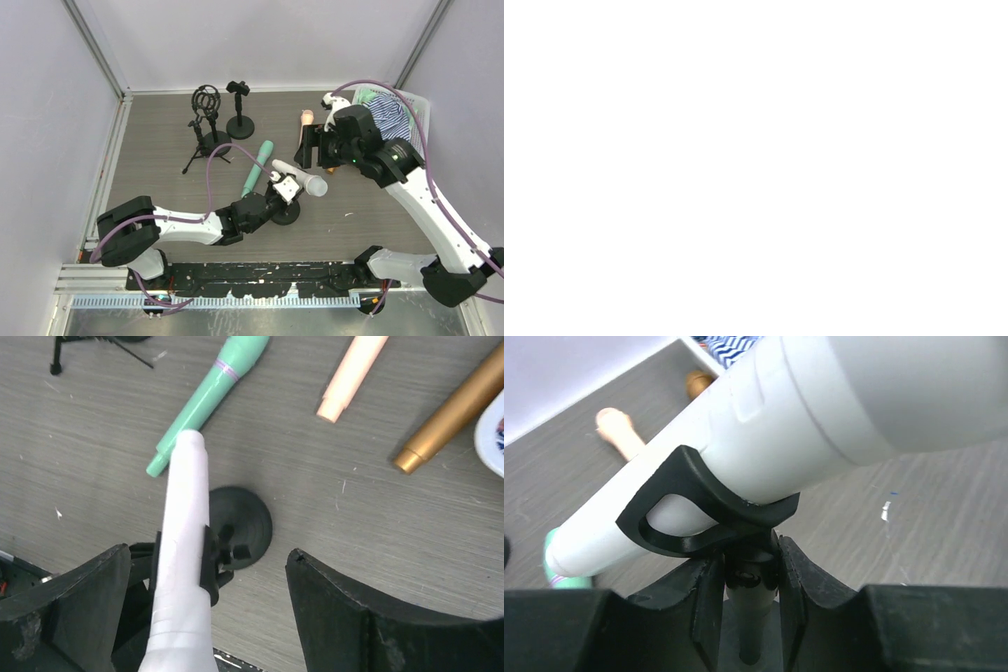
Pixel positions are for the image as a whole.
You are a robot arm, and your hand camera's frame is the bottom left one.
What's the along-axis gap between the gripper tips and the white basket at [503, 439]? 0.146 meters
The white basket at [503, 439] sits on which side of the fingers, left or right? right
